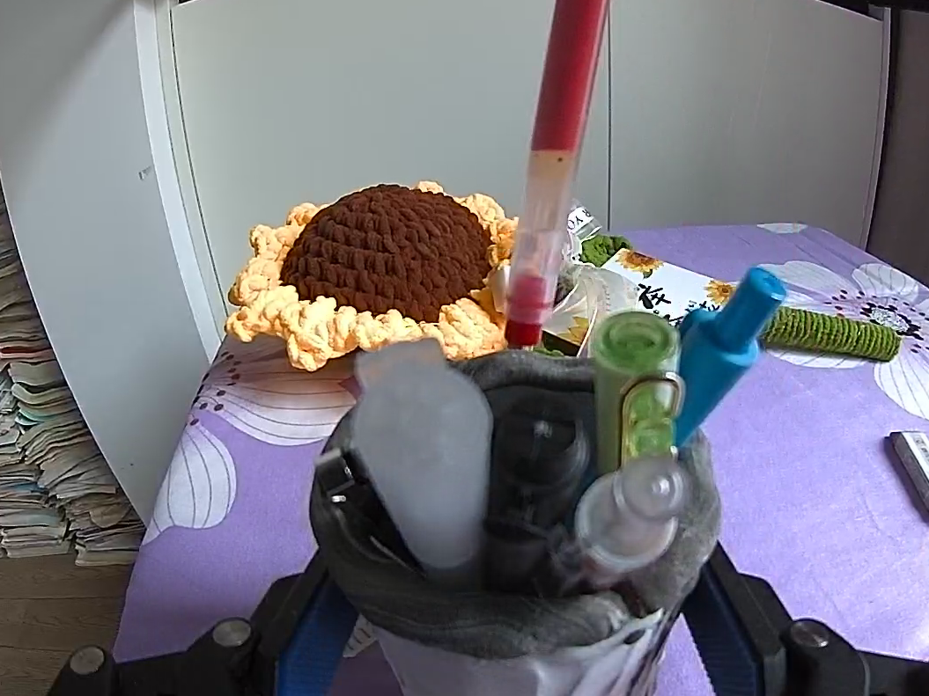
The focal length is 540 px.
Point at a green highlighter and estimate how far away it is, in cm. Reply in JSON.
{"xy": [635, 350], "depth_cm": 5.9}
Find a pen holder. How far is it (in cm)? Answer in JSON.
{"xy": [527, 692], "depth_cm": 7.5}
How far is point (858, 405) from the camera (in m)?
0.262
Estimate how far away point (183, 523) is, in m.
0.200
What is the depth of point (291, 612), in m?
0.081
